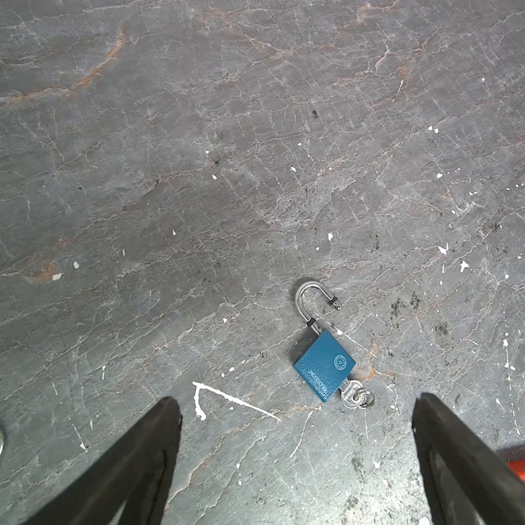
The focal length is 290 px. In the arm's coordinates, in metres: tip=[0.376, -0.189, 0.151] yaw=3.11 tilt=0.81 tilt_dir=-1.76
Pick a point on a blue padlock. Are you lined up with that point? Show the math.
Blue padlock: pixel (326, 363)
Where the gripper would land if it went straight down: (265, 384)
Gap right in the image ≈ 0.045 m
Gap up in the image ≈ 0.013 m
Image right, in the arm's axes = (cos(yaw), sin(yaw)) = (cos(3.11), sin(3.11)) = (-1.000, 0.032)
Image up, in the arm's axes = (-sin(yaw), cos(yaw)) = (-0.032, -1.000)
Move = gap right * image right + gap up * image up = 0.045 * (-1.000, 0.032) + 0.013 * (-0.032, -1.000) = (-0.045, -0.012) m
Goal = tip + move = (0.376, -0.189) + (-0.045, -0.012) = (0.331, -0.201) m
Length of the move = sqrt((-0.045)^2 + (-0.012)^2) = 0.047 m
Lined up (within 0.02 m)? 0.047 >= 0.02, so no
